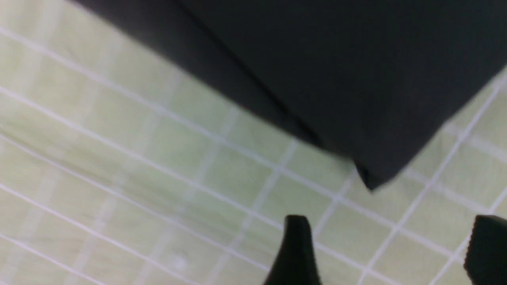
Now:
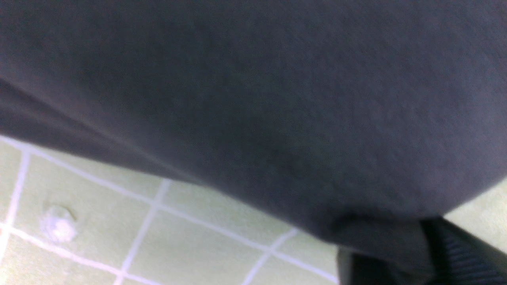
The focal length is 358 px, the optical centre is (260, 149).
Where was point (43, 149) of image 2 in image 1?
[179, 220]
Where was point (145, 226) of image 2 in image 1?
[224, 262]
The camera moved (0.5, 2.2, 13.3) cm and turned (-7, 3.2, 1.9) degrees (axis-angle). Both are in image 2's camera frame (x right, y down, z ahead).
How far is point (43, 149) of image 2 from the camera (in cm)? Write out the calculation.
In image 1: (179, 220)
Lens distortion: small
With the camera's turn undone = (179, 220) rotated by (7, -3.2, -1.9) degrees = (161, 179)
Disparity in x = 161 - 43 = 118 px
Pixels from centre = 161 - 260 = -99 px
Depth = (focal length × move right - pixels from centre × move ahead) / disparity = (358 × 0.5 - (-99) × 13.3) / 118 = (179 - (-1316.7)) / 118 = 1495.7 / 118 = 12.7 cm
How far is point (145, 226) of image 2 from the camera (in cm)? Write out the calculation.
In image 1: (224, 262)
Lens distortion: small
With the camera's turn undone = (224, 262) rotated by (7, -3.2, -1.9) degrees = (208, 217)
Disparity in x = 208 - 145 = 63 px
Pixels from centre = 208 - 260 = -52 px
Depth = (focal length × move right - pixels from centre × move ahead) / disparity = (358 × 0.5 - (-52) × 13.3) / 63 = (179 - (-691.6)) / 63 = 870.6 / 63 = 13.8 cm
